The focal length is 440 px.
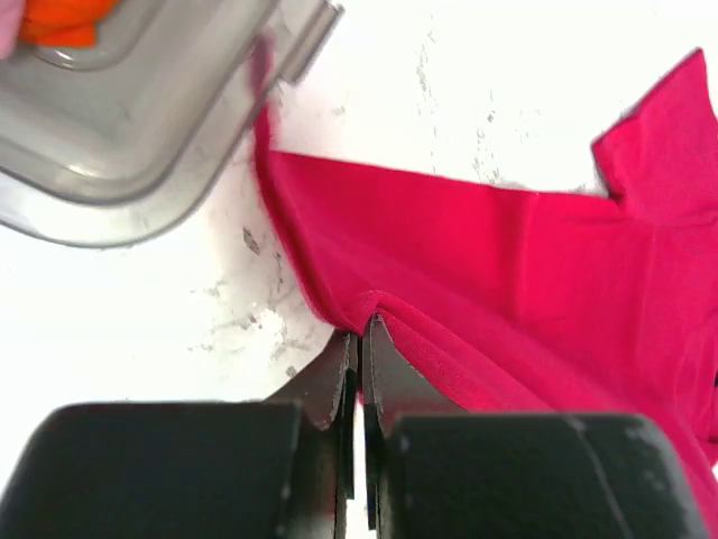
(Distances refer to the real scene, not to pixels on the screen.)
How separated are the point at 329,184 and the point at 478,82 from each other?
132 millimetres

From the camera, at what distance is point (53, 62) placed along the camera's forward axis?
0.200 meters

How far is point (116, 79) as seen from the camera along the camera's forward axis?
211 millimetres

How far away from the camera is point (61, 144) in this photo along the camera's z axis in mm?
209

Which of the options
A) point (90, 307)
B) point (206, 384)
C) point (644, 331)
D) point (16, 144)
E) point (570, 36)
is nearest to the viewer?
point (16, 144)

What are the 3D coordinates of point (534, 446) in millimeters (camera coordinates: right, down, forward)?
(12, 13, 32)

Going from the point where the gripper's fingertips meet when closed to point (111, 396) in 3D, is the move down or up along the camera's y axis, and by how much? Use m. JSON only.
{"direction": "down", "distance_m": 0.050}

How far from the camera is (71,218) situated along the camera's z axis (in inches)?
8.51

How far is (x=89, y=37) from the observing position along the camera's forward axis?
7.95 inches

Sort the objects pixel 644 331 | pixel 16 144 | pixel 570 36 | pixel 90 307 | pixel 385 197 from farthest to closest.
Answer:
pixel 644 331 > pixel 570 36 > pixel 385 197 > pixel 90 307 > pixel 16 144

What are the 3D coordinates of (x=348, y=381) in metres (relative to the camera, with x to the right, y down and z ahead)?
(-0.004, 0.024, 0.095)

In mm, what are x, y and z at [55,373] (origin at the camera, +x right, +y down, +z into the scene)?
(-160, 53, 224)

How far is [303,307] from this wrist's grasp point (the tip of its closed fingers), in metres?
0.132

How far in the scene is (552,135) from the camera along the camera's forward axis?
341 mm

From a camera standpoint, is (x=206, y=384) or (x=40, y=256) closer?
(x=40, y=256)

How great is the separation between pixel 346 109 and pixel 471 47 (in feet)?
0.342

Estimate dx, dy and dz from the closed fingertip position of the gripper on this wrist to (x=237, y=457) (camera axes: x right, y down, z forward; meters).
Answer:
(-0.008, -0.005, -0.118)

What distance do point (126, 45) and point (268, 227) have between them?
0.370 ft

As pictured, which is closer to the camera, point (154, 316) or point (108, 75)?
point (108, 75)

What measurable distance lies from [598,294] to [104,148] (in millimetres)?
385

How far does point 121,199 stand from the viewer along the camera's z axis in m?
0.224

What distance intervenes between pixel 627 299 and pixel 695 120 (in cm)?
18.0

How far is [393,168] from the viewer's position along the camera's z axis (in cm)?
28.7

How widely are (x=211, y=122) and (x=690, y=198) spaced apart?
1.427 ft

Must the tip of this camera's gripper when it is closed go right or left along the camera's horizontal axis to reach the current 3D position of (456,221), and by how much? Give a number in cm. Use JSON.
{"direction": "right", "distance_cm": 6.7}

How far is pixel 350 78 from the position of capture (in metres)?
0.265

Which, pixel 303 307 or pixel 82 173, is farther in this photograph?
pixel 303 307
